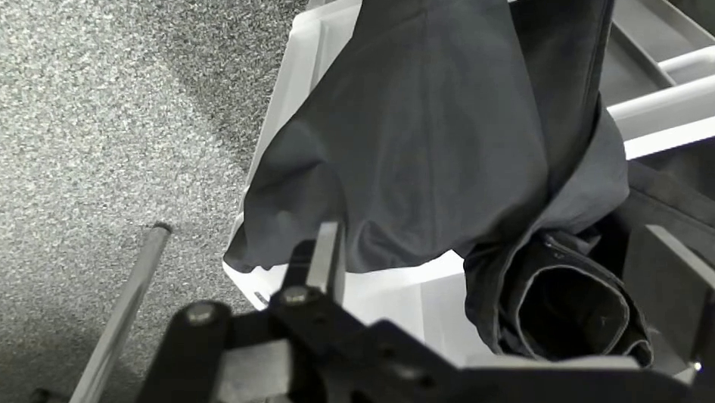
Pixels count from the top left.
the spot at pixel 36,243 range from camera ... 144.7 cm
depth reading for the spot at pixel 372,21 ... 33.0 cm
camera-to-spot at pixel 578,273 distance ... 33.7 cm
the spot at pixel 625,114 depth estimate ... 34.5 cm
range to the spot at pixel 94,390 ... 104.9 cm
